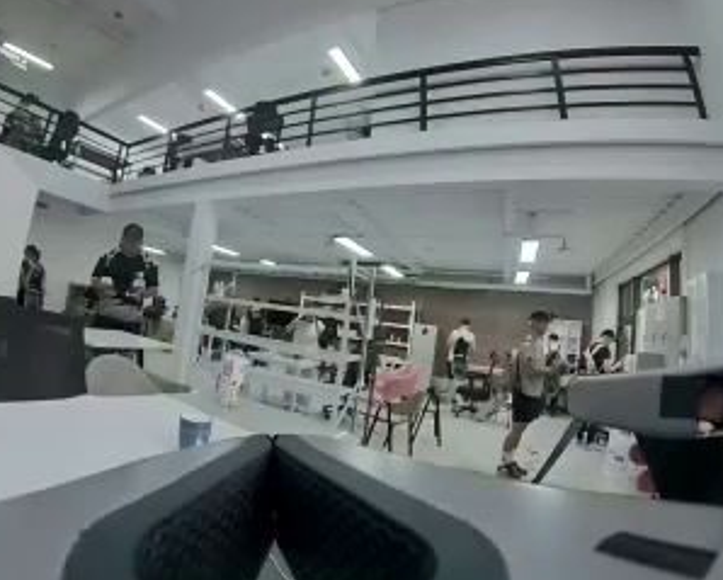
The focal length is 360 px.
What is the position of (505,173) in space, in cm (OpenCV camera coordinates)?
(116.0, -89.1, 282.2)

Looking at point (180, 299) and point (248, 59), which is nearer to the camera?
point (180, 299)

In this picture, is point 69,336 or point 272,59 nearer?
point 69,336

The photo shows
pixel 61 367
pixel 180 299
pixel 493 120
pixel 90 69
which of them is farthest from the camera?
pixel 90 69

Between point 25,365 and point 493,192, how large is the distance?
3.749m

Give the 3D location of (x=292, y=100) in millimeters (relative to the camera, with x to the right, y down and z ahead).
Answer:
(-746, -2245, 3947)

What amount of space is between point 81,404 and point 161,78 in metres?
5.921

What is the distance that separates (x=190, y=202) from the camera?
4.178 m

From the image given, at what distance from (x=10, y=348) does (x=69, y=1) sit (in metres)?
6.458

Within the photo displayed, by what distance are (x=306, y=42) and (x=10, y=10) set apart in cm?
499.0

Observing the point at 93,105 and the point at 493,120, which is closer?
the point at 493,120

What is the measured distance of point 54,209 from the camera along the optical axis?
422.8 cm

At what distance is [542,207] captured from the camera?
12.993 feet

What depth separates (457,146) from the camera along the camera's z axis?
2.922m

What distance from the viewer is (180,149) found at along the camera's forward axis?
467.2cm

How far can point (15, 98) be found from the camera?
333.7 centimetres

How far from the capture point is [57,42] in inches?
160.23

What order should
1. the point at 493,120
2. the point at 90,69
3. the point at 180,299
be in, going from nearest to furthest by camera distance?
the point at 493,120 < the point at 180,299 < the point at 90,69

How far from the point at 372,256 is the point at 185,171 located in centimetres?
314.0

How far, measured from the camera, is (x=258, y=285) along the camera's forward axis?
199.53 inches

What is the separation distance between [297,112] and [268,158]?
2.280ft

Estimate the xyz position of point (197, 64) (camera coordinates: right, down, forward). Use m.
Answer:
(-2.351, -3.459, 4.564)

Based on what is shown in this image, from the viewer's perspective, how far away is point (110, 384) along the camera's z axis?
1.169m
